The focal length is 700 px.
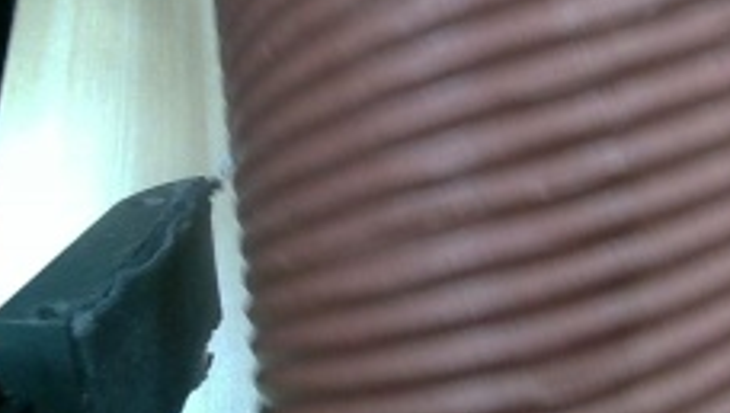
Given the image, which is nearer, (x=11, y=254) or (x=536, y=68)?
(x=536, y=68)

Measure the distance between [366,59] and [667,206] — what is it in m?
0.032

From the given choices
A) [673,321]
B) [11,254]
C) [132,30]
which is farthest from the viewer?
[132,30]

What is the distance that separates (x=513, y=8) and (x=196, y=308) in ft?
0.171

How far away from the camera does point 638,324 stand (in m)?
0.064

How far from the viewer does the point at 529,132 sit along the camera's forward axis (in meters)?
0.065

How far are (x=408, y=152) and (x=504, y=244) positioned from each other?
13 mm

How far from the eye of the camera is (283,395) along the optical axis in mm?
88

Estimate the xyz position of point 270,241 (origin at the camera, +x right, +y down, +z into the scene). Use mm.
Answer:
(-11, 4, 85)

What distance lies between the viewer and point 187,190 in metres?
0.091

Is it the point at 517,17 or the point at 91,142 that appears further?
the point at 91,142

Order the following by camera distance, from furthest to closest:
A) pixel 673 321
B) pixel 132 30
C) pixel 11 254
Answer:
pixel 132 30 > pixel 11 254 > pixel 673 321

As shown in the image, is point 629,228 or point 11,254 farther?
point 11,254

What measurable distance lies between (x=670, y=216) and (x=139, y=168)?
0.676 ft

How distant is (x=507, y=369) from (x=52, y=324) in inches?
1.67

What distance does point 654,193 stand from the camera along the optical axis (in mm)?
63

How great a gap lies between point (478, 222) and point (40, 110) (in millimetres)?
239

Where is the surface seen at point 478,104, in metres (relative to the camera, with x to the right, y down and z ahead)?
(0.011, -0.010, 0.066)

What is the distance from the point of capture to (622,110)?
6.3cm

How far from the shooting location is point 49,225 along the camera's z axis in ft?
0.766

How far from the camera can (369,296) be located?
75 millimetres

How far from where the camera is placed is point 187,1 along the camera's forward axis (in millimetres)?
281

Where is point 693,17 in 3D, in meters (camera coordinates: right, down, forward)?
(0.031, -0.018, 0.062)
